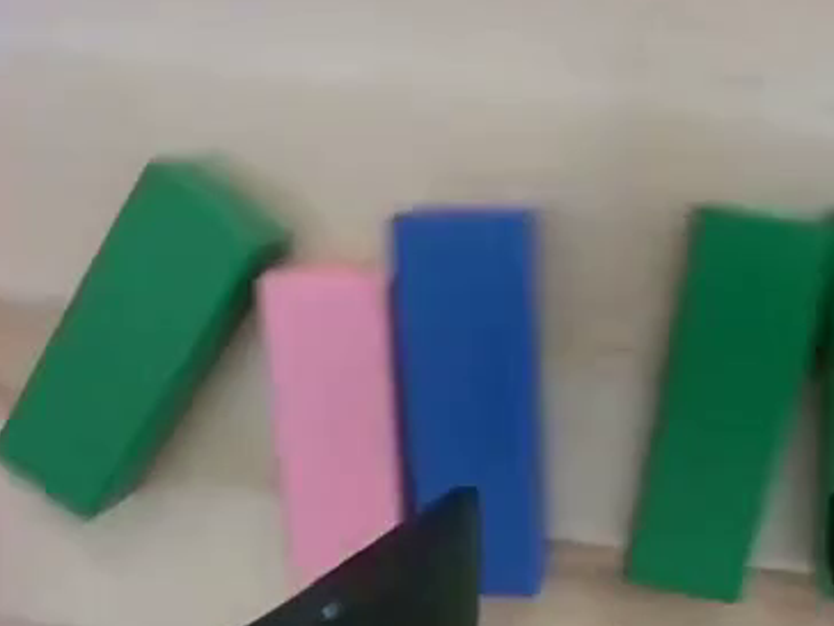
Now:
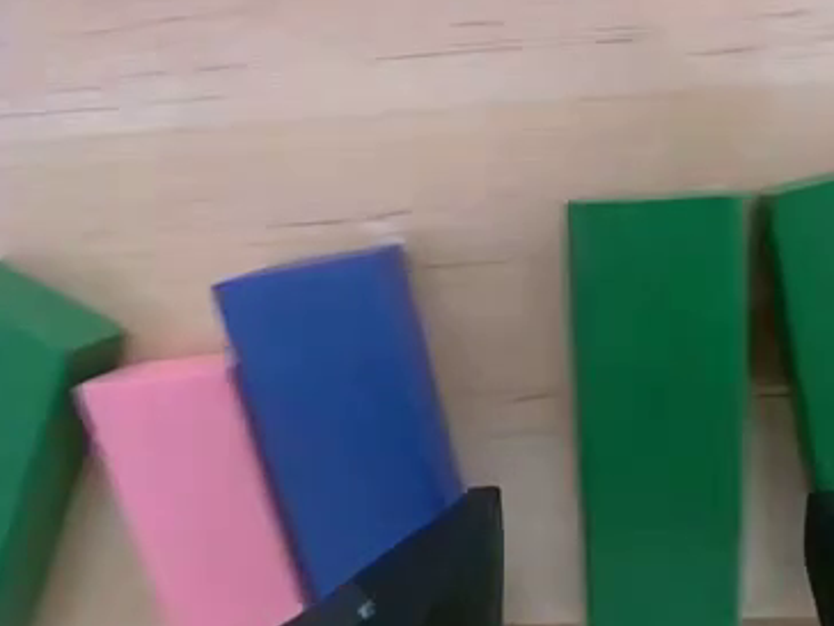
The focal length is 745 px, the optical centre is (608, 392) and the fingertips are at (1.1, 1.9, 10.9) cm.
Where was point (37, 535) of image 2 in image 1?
[184, 393]
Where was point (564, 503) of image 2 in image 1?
[627, 444]
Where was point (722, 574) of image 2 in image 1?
[749, 519]
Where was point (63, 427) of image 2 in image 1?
[233, 306]
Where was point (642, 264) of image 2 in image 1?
[739, 262]
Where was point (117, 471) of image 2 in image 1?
[274, 355]
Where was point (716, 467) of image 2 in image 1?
[759, 434]
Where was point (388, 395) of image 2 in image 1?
[510, 329]
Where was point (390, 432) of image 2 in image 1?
[505, 360]
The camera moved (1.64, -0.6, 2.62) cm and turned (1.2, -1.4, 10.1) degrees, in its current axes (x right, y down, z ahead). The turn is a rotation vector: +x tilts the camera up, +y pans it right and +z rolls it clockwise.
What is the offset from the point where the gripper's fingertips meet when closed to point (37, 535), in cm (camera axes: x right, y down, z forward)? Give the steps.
In image 1: (184, 393)
Lens distortion: small
Corrected for the turn = (184, 393) rotated by (-1.2, 1.4, -10.1) degrees = (215, 480)
Shift in x = 215 − 37 = 178 px
Pixels from centre = 215 − 608 = -393 px
Depth = (focal length × move right − pixels from centre × move ahead) ÷ shift = (745 × 1.64 − (-393) × 2.62) ÷ 178 = (1221.8 − (-1029.66)) ÷ 178 = 2251.46 ÷ 178 = 12.6 cm
Right of the camera ≈ -9.8 cm
Down from the camera ≈ 2.5 cm
Offset = (right, down, depth) − fingertips = (-9.8, 2.5, 12.6) − (1.1, 1.9, 10.9) = (-10.9, 0.6, 1.7) cm
Between the fingers? no
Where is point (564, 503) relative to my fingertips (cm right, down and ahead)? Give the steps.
In image 1: (627, 444)
Lens distortion: small
Corrected for the turn = (627, 444) rotated by (-1.2, 1.4, -10.1) degrees = (655, 454)
Shift in x = 655 − 564 = 91 px
Pixels from centre = 655 − 608 = 47 px
Depth = (focal length × move right − pixels from centre × move ahead) ÷ shift = (745 × 1.64 − 47 × 2.62) ÷ 91 = (1221.8 − 123.14) ÷ 91 = 1098.66 ÷ 91 = 12.1 cm
Right of the camera = (x − centre x) × depth ÷ focal length = (564 − 608) × 12.1 ÷ 745 = -0.7 cm
Down from the camera = (y − centre y) × depth ÷ focal length = (503 − 392) × 12.1 ÷ 745 = 1.8 cm
Offset = (right, down, depth) − fingertips = (-0.7, 1.8, 12.1) − (1.1, 1.9, 10.9) = (-1.8, -0.1, 1.2) cm
Between the fingers? maybe
